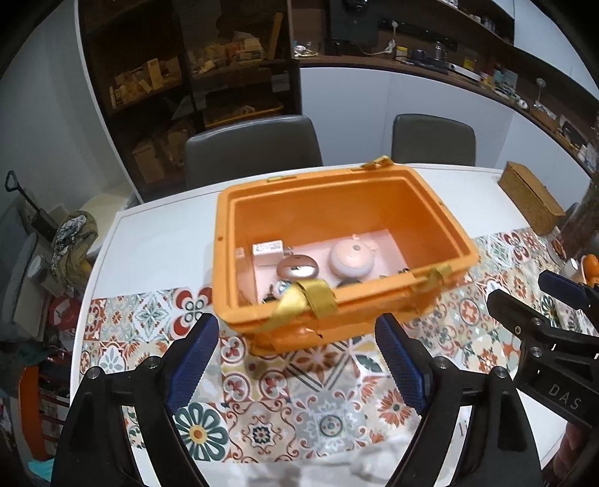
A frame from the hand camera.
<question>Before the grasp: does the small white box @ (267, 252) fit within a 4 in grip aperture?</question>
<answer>yep</answer>
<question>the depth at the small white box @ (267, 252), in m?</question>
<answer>0.354 m</answer>
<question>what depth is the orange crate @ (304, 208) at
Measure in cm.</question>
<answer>33.8 cm</answer>
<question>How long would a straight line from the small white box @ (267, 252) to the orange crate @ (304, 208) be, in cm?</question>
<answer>8.8 cm</answer>
